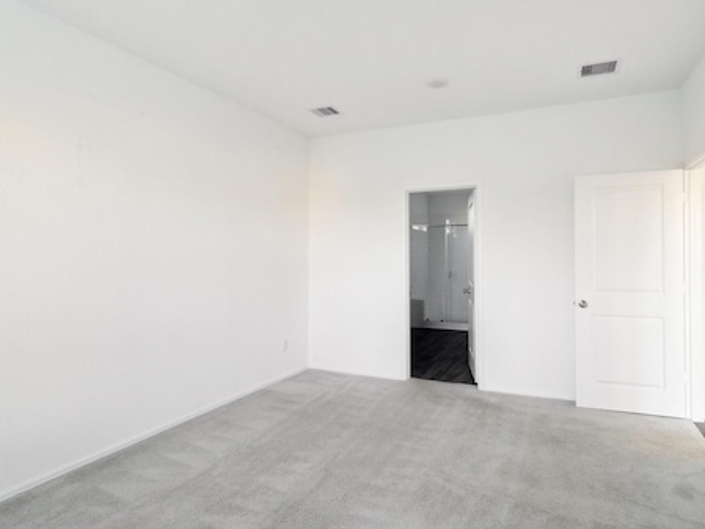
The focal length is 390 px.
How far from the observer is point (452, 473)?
2.35m

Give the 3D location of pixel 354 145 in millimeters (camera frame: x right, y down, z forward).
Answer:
(57, -1374, 4487)

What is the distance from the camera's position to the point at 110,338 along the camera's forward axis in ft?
9.52

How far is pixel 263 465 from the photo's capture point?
2.60 metres

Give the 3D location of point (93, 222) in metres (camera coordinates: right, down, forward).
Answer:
(-1.65, -0.28, 2.80)

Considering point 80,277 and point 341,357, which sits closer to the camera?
point 80,277

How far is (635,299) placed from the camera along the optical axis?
2.99 meters

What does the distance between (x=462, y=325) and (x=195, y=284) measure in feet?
16.6

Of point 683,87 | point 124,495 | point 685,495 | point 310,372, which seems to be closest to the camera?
point 685,495

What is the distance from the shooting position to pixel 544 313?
3517 millimetres

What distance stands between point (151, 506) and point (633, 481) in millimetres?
2684

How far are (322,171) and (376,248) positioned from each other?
3.76 feet

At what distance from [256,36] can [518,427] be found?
335cm

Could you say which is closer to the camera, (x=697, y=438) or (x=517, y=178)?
(x=697, y=438)

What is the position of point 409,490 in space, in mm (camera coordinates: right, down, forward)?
(338, 1277, 2206)

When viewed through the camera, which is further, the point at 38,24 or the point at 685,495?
the point at 38,24

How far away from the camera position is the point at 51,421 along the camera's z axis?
2624 mm

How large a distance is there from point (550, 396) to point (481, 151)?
2.48 meters

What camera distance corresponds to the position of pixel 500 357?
147 inches

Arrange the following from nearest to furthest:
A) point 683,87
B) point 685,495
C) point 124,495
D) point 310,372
point 685,495 → point 124,495 → point 683,87 → point 310,372

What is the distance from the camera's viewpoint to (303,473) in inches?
97.3

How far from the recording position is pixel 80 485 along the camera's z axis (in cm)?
252

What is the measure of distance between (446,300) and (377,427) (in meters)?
4.54
